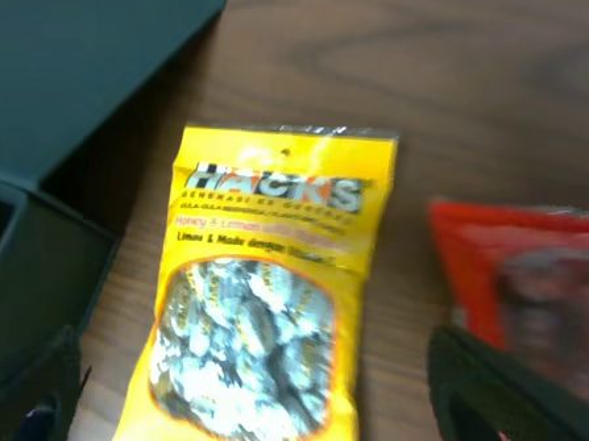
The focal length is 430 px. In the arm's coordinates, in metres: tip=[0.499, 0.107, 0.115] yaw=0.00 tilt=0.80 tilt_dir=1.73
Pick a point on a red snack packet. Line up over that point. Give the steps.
Red snack packet: pixel (560, 271)
Where the gripper would land: (283, 361)
Error right in the picture ≈ 0.114 m
Error up in the picture ≈ 0.034 m
Picture right, in the arm's axes = (cos(yaw), sin(yaw)) = (cos(0.00), sin(0.00)) = (1.000, 0.000)
Picture up, in the arm's axes = (-sin(yaw), cos(yaw)) = (0.000, 1.000)
Move = error right × picture right + error up × picture up = 0.114 × (1.000, 0.000) + 0.034 × (0.000, 1.000) = (0.114, 0.034) m
Target = tip + move = (0.499, 0.107) + (0.114, 0.034) = (0.613, 0.141) m
Distance to move = √(0.114² + 0.034²) = 0.119 m
Already lined up (within 0.02 m)? 0.119 ≥ 0.02, so no
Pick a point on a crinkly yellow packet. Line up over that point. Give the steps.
Crinkly yellow packet: pixel (247, 367)
Where the gripper would land: (283, 361)
Error right in the picture ≈ -0.016 m
Error up in the picture ≈ -0.003 m
Picture right, in the arm's axes = (cos(yaw), sin(yaw)) = (cos(0.00), sin(0.00)) = (1.000, 0.000)
Picture up, in the arm's axes = (-sin(yaw), cos(yaw)) = (0.000, 1.000)
Move = error right × picture right + error up × picture up = -0.016 × (1.000, 0.000) + (-0.003) × (0.000, 1.000) = (-0.016, -0.003) m
Target = tip + move = (0.499, 0.107) + (-0.016, -0.003) = (0.483, 0.104) m
Distance to move = √((-0.016)² + (-0.003)²) = 0.016 m
Already lined up (within 0.02 m)? 0.016 < 0.02, so yes
